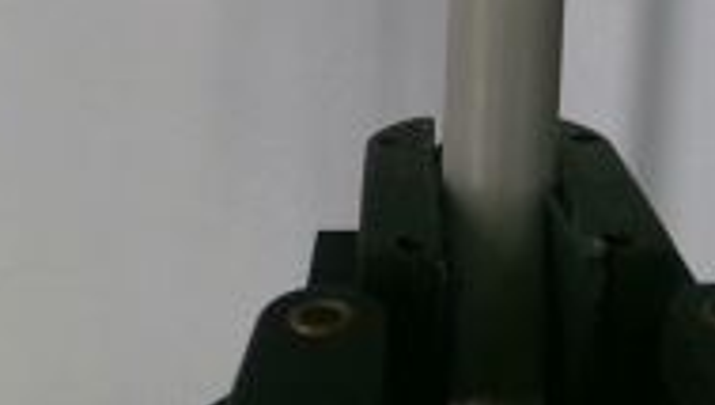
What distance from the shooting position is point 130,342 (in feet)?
1.050

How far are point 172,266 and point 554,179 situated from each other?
0.783 ft

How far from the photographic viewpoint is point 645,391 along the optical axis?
0.252ft

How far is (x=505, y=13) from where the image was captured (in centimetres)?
8.3

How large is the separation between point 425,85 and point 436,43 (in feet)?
0.043

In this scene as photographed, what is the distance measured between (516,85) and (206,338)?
22.9 cm

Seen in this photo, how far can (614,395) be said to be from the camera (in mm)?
77

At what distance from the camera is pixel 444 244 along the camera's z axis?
0.081 m

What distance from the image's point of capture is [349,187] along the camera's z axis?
0.854ft

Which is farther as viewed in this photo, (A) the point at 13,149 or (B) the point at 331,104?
(A) the point at 13,149

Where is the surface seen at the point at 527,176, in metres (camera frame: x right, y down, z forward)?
(0.018, -0.003, 0.087)

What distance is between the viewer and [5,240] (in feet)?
1.234

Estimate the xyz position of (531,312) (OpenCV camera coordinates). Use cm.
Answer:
(1.9, 1.2, 8.8)

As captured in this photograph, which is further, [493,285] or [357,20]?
[357,20]

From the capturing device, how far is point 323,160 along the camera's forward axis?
10.57 inches

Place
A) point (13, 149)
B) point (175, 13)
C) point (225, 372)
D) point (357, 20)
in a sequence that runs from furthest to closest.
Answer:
point (13, 149)
point (175, 13)
point (225, 372)
point (357, 20)

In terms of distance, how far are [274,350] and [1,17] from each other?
1.237 ft

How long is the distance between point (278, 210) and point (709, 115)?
5.59 inches

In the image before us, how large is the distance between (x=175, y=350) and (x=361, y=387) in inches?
9.94

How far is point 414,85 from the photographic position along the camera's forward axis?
0.814 feet

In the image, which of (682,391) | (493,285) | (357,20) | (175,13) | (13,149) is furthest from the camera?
(13,149)

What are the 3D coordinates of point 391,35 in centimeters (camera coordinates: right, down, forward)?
(1.1, -5.2, 25.5)
